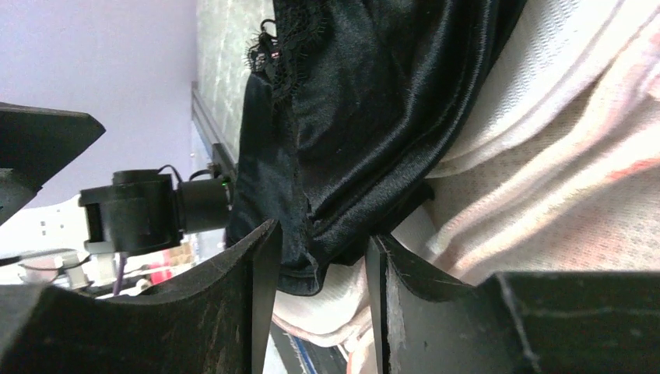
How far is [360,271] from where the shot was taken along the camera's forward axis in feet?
0.535

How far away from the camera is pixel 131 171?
34.5 centimetres

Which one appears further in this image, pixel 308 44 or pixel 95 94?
pixel 95 94

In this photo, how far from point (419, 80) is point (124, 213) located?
32.9 cm

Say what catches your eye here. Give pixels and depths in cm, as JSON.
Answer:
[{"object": "bra", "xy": [366, 132], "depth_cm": 12.9}, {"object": "bag", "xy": [560, 179], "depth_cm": 9.7}]

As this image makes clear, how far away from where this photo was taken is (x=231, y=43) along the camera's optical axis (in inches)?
15.08

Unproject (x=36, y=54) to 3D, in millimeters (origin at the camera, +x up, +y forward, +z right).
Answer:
(184, 472, -423)

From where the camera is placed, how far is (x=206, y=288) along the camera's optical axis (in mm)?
72

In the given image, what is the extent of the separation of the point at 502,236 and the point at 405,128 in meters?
0.048

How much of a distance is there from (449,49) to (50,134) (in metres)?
0.210

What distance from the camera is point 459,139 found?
11.3 cm

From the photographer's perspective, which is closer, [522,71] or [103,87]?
[522,71]

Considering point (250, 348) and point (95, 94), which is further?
point (95, 94)

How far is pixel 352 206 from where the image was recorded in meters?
0.128

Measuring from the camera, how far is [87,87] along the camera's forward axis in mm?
523

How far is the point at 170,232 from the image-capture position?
360 mm

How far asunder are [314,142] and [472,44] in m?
0.077

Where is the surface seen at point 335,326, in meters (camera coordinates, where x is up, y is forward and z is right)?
(-0.080, 0.192, 0.000)
